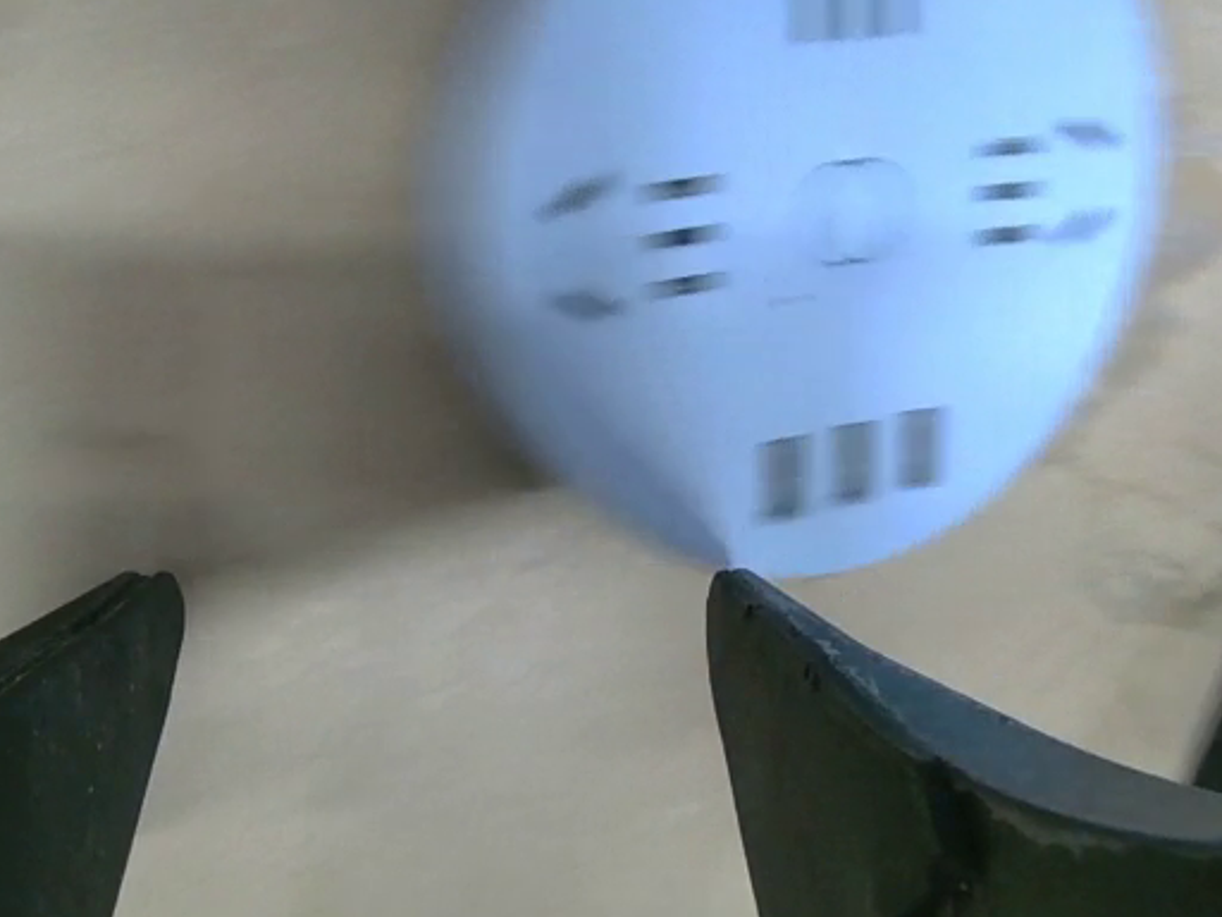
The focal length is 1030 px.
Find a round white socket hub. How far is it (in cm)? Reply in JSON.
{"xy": [795, 158], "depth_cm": 13.4}
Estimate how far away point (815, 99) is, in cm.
13.2
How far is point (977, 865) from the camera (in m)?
0.068
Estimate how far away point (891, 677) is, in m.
0.101
